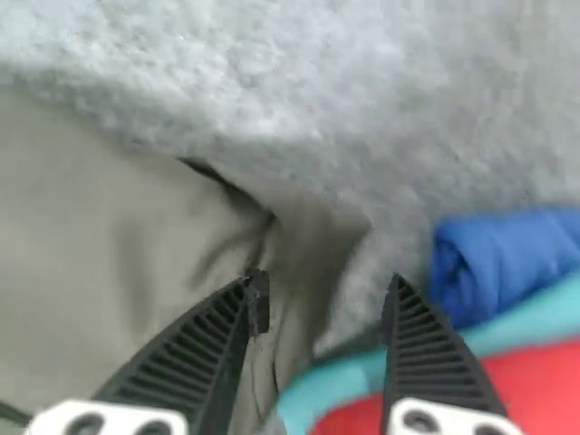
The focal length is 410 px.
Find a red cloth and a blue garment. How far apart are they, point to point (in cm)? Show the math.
Red cloth: at (526, 391), depth ≈ 10.3 cm
Blue garment: at (507, 258), depth ≈ 12.4 cm
Offset across the image ≈ 3.2 cm
Depth offset = 12.4 - 10.3 = 2.1 cm
Total distance = √(offset across the image² + depth offset²) = √(3.2² + 2.1²) = 3.8 cm
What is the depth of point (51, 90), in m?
0.133
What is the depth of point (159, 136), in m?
0.139
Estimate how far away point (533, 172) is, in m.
0.152
